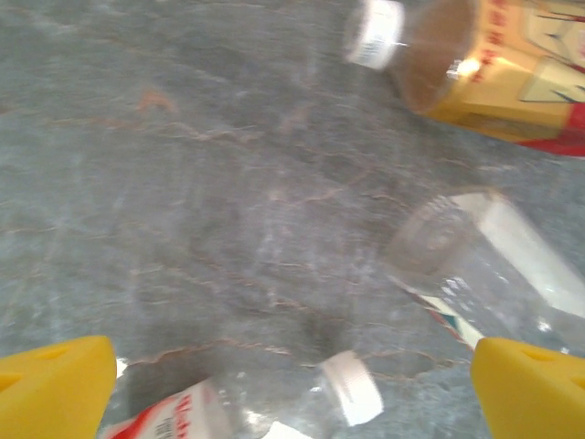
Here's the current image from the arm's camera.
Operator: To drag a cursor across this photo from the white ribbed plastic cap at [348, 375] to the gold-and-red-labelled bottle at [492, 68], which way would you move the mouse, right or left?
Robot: Right.
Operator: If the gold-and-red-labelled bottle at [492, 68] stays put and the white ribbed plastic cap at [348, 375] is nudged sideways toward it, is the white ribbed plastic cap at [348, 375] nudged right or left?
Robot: Right.
